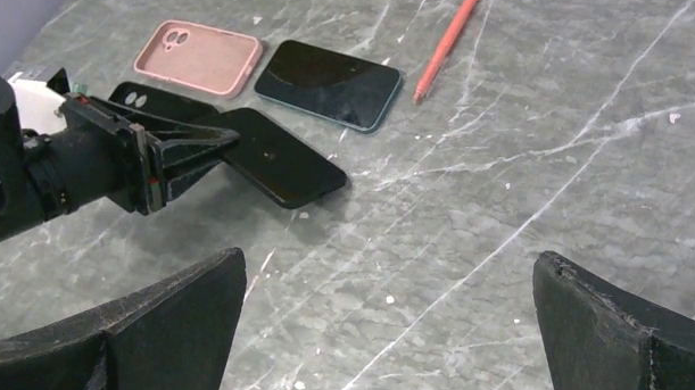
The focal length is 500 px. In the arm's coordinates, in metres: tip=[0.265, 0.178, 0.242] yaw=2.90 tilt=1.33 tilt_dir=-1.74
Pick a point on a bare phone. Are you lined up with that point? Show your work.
Bare phone: at (287, 169)
Going straight down, the gripper lands at: (485, 361)
Error right in the image ~ -0.159 m
Error up in the image ~ 0.162 m
Image right, in the arm's axes = (cos(yaw), sin(yaw)) = (cos(2.90), sin(2.90)) = (-0.971, 0.239)
Image up, in the arm's axes = (-sin(yaw), cos(yaw)) = (-0.239, -0.971)
Move = error right * image right + error up * image up = -0.159 * (-0.971, 0.239) + 0.162 * (-0.239, -0.971) = (0.116, -0.195) m
Target = tip + move = (0.265, 0.178) + (0.116, -0.195) = (0.381, -0.017) m
Length of the move = sqrt(0.116**2 + (-0.195)**2) = 0.227 m
Lined up (within 0.02 m)? 0.227 >= 0.02, so no
